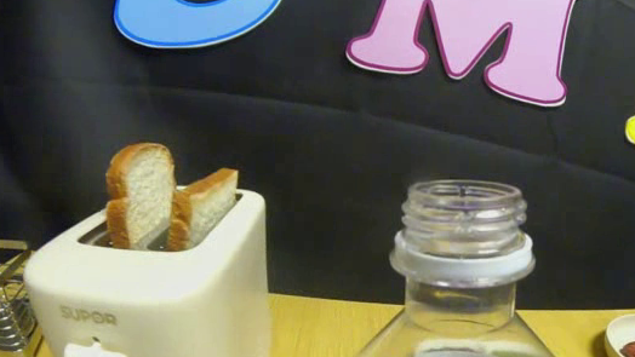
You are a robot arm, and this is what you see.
> what depth is the spot at pixel column 427, row 51 at
Use m.
0.510 meters
> Find the distance between the spot at pixel column 629, row 24 and the camera. Use m.
0.520 meters
> Let me know whether the spot at pixel column 634, row 7 is farther from the camera than 0.4 meters. Reply YES or NO.
YES
> Estimate how far from the lens the spot at pixel column 440, row 12 is. Use m.
0.503 meters
> Could you estimate how far the spot at pixel column 238, row 10 is from the camera in m?
0.494 meters
> Along the viewing direction, how far away is the spot at pixel column 438, row 110 in m?
0.521 meters
> Would you say the spot at pixel column 623, row 180 sits under 0.4 meters away from the camera? Reply YES or NO.
NO
> The spot at pixel column 438, row 110 from the spot at pixel column 440, row 12, distance in m?
0.167 meters
